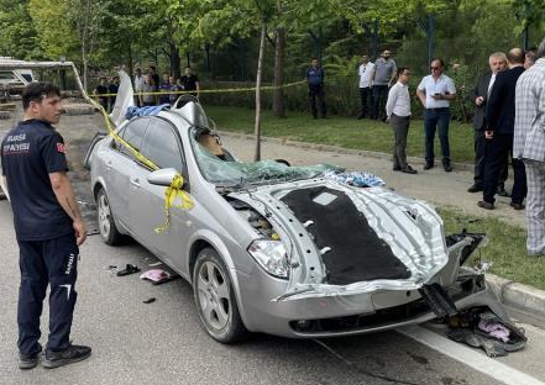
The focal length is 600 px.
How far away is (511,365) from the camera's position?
385cm

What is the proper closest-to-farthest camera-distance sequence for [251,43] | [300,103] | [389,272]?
[389,272] → [300,103] → [251,43]

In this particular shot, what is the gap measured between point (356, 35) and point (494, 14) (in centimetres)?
832

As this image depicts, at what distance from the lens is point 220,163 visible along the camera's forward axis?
16.2 ft

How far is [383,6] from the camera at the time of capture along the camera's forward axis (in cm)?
1600

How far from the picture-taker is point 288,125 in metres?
16.6

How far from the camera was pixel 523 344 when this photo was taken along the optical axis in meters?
4.09

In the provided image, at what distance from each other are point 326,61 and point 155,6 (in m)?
7.89

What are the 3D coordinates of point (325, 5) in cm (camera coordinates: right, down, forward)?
(79, -278, 901)

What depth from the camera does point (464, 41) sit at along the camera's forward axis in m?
15.2

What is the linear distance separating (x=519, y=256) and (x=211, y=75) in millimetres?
23766

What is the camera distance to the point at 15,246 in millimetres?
6876

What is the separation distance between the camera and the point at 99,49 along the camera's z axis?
68.8 ft

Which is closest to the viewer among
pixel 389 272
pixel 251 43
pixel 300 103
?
pixel 389 272

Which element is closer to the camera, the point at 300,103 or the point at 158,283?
the point at 158,283

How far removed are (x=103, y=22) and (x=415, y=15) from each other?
1016cm

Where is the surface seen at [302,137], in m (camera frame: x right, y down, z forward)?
(0.69, -1.28, 14.10)

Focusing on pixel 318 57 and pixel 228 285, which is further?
pixel 318 57

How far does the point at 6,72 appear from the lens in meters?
13.7

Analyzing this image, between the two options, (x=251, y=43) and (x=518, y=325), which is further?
(x=251, y=43)

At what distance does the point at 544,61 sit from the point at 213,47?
874 inches

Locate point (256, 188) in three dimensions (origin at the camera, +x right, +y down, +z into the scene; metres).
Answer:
(-0.12, -0.03, 4.55)

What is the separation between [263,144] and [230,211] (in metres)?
10.2
